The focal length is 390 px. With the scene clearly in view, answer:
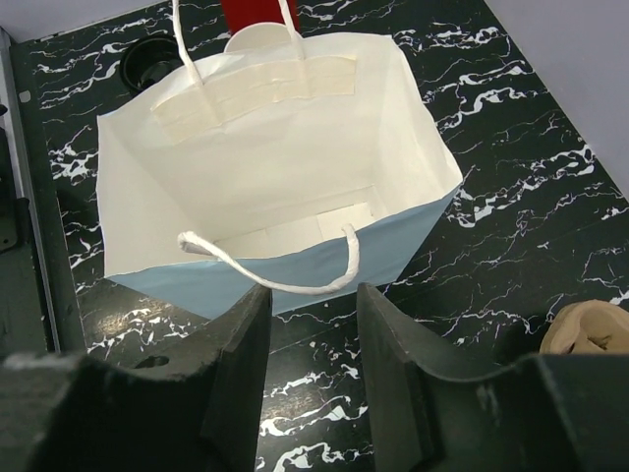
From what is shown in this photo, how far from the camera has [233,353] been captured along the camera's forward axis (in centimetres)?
8.1

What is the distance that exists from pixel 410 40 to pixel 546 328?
1.478 ft

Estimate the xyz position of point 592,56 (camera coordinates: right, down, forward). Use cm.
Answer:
(33.6, -22.5, 46.7)

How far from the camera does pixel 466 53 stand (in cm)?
57.4

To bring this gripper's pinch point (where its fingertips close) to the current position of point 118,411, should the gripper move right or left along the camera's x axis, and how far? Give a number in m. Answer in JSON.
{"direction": "left", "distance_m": 0.020}

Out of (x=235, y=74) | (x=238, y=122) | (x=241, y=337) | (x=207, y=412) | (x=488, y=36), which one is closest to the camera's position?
(x=207, y=412)

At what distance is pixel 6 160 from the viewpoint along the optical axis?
1.706ft

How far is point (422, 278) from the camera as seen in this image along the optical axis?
0.473 meters

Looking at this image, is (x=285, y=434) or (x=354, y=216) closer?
(x=285, y=434)

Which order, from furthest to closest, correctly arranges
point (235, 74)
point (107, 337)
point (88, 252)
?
point (88, 252)
point (107, 337)
point (235, 74)

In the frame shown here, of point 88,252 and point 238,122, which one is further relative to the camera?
point 88,252

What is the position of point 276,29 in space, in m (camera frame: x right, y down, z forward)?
(-0.045, -0.225, 0.410)

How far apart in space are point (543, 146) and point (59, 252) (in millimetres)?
666

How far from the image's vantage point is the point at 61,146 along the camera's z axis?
1.805 feet

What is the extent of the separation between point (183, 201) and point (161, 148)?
0.070 metres

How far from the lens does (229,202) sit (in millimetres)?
403

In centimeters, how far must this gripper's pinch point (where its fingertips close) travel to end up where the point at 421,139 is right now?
15.3

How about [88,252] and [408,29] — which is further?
[408,29]

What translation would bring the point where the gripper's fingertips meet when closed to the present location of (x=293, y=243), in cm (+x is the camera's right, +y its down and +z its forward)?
(-2.9, -1.5, 33.2)

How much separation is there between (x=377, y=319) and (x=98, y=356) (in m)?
0.466

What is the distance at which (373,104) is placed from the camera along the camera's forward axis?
0.305 metres

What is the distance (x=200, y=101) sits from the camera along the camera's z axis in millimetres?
275

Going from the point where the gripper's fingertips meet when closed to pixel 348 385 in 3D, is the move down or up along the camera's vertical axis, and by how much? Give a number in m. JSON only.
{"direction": "down", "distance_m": 0.147}

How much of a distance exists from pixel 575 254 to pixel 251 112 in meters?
0.428

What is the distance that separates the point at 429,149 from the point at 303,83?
10.9 centimetres

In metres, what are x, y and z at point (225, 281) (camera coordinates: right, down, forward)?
(-0.061, 0.027, 0.255)

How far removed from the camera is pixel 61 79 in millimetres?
588
